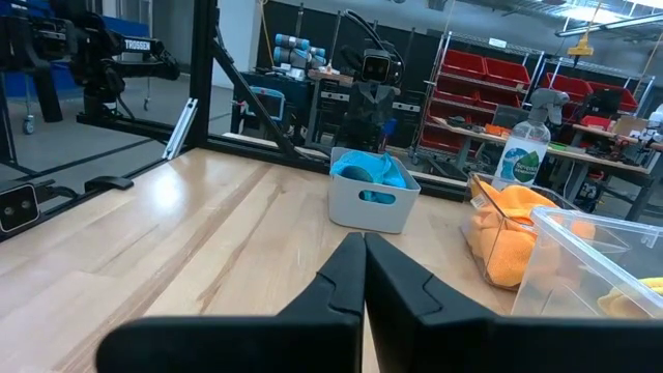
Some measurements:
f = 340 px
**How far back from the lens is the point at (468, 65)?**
~377.2 cm

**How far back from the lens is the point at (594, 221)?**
~30.5 cm

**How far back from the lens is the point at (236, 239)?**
~43.1 cm

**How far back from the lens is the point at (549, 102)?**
~59.2 cm

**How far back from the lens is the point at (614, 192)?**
~330.8 cm

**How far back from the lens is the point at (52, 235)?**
~36.4 cm

